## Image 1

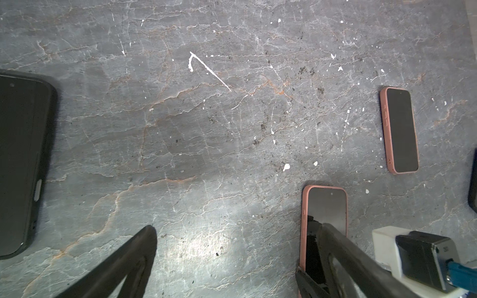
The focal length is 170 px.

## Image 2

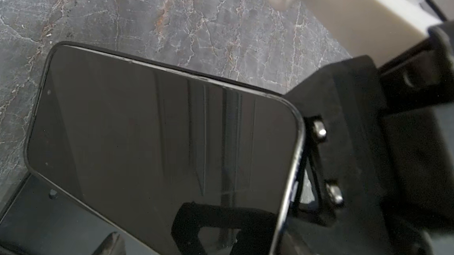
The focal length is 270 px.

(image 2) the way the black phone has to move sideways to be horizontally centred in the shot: right.
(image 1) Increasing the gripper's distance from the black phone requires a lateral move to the left.
